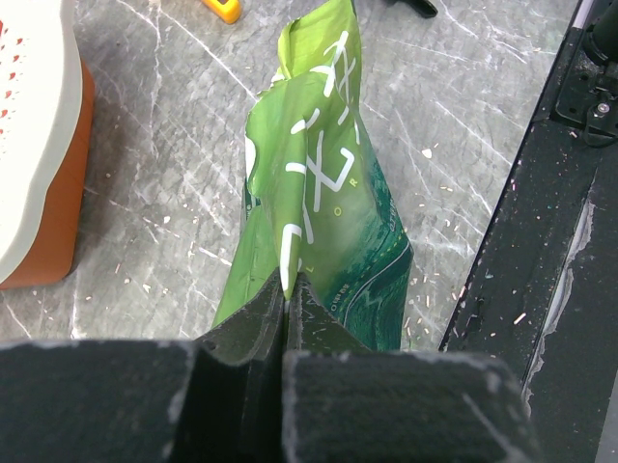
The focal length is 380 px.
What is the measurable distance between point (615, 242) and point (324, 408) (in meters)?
0.368

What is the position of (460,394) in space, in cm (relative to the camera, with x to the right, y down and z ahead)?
(1.3, 1.4, 3.2)

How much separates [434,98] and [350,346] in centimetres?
34.3

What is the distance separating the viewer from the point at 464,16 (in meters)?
0.395

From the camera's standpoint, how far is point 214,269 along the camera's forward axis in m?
0.321

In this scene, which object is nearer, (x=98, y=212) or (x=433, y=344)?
(x=433, y=344)

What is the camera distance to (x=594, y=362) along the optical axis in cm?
27.5

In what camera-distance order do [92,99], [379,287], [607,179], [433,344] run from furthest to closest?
[92,99], [607,179], [433,344], [379,287]

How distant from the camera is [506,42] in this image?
0.380 meters

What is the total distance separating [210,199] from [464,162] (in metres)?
0.233

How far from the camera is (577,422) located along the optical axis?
0.263 metres

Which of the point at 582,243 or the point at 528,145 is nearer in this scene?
the point at 582,243

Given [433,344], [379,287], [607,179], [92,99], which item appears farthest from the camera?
[92,99]

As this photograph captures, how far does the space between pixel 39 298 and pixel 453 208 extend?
36.6 centimetres

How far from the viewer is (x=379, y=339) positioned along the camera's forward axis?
20.9 cm

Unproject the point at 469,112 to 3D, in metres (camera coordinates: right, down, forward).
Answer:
(0.154, -0.115, 0.356)

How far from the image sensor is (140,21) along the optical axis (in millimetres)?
422

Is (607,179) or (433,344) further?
(607,179)

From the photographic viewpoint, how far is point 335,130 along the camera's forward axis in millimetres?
157

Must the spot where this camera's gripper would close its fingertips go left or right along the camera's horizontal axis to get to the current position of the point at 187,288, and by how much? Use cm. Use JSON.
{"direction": "left", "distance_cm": 9.5}

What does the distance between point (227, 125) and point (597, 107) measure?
0.340m

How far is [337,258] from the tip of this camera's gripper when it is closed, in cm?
2.6

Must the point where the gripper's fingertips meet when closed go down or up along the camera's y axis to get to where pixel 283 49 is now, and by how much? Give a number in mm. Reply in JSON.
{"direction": "up", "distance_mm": 103}

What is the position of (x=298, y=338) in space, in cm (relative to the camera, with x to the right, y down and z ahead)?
(-0.2, 2.3, 8.3)

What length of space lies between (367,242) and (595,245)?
241mm

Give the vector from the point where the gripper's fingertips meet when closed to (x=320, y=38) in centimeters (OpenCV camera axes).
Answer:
(1.1, -10.6, 2.0)

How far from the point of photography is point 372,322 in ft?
0.665
